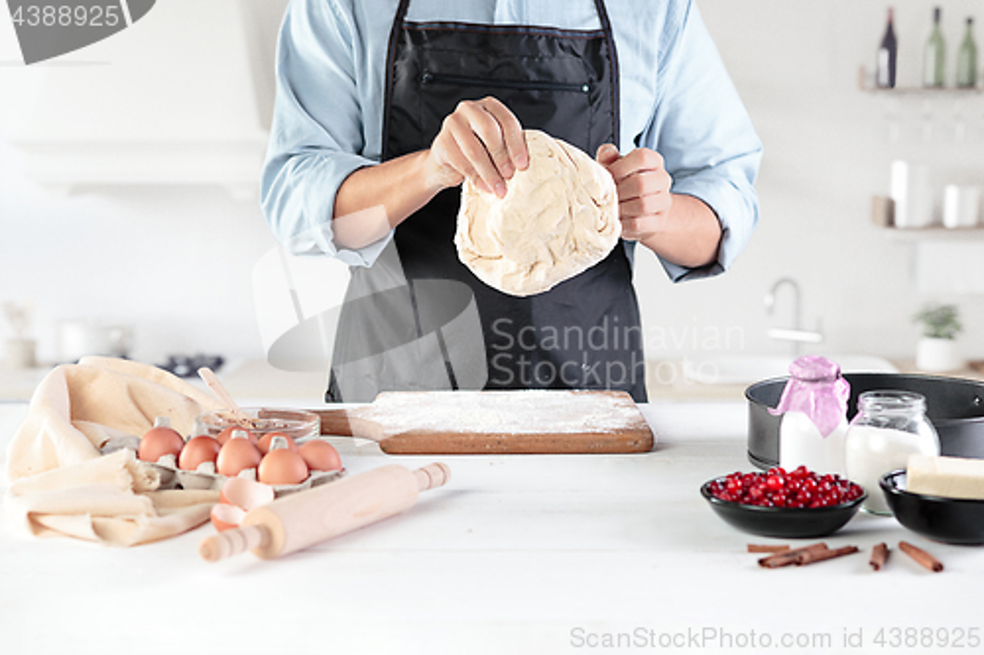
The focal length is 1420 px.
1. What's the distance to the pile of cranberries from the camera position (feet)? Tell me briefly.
5.3 ft from the camera.
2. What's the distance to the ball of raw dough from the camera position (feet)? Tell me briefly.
6.5 ft from the camera.
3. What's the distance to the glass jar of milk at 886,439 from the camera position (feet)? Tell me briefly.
5.5 ft from the camera.
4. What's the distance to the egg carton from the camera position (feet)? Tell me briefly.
5.7 ft from the camera.
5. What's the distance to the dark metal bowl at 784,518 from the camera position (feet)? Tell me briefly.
5.2 ft from the camera.
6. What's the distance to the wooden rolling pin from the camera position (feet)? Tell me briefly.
5.3 ft from the camera.
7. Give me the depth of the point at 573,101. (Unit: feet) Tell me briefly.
I'd say 8.0 ft.
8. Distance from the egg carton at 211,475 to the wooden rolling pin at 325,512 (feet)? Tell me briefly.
Straight line: 0.7 ft.
